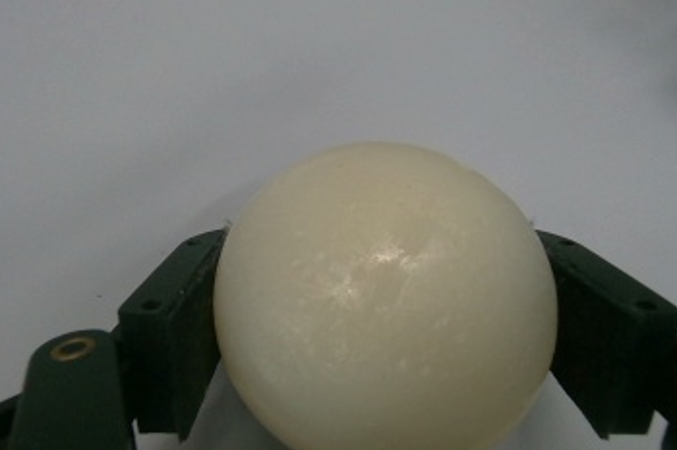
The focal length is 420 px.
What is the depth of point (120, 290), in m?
0.11
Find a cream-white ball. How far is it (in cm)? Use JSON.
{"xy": [387, 294], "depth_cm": 6.7}
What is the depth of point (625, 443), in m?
0.09
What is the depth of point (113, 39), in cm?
14.6
